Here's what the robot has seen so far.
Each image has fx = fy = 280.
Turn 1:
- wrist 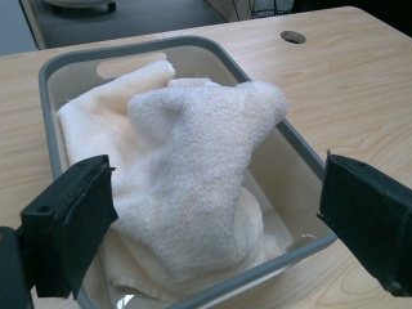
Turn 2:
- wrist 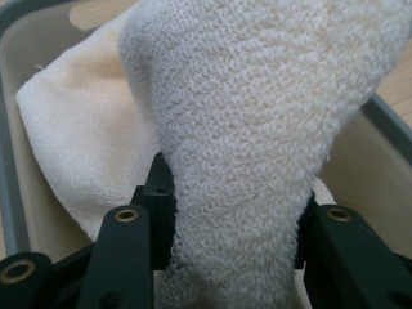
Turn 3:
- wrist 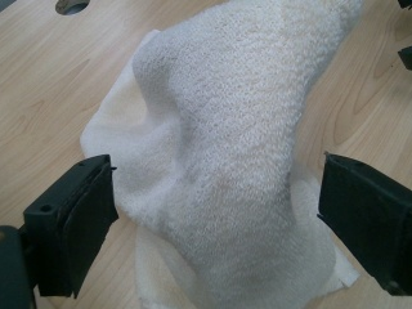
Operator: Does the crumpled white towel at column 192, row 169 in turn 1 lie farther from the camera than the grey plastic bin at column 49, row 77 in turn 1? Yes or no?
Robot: no
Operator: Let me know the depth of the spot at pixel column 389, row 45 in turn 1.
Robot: 0.565 metres
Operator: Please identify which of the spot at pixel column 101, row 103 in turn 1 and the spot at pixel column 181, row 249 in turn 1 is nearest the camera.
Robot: the spot at pixel column 181, row 249 in turn 1
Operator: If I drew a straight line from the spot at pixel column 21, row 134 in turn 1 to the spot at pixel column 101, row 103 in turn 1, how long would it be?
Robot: 0.118 metres
